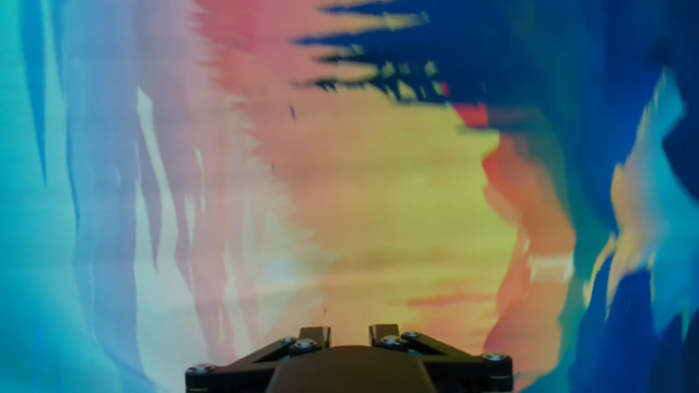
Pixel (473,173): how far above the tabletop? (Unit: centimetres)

0.0

